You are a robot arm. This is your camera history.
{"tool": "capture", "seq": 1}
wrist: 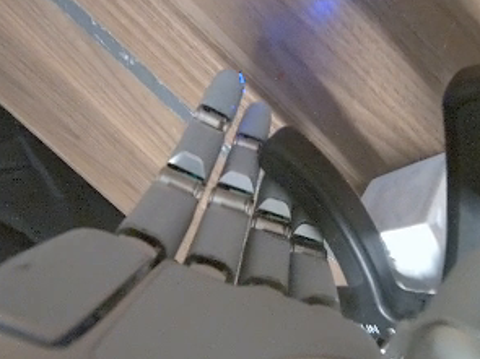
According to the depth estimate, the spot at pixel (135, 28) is 10.1 in from the camera.
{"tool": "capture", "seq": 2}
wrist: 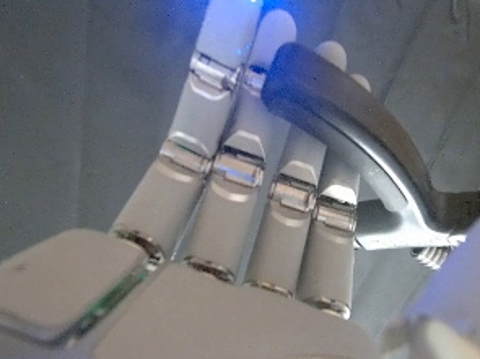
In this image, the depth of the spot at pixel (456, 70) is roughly 17.5 in.
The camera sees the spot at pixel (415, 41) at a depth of 17.2 in.
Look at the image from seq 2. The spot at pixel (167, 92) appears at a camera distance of 19.5 in.
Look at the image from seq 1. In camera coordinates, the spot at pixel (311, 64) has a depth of 7.4 in.
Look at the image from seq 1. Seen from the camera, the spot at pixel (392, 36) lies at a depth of 6.0 in.
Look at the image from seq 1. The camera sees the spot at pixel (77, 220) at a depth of 18.8 in.
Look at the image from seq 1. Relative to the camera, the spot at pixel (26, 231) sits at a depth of 18.0 in.
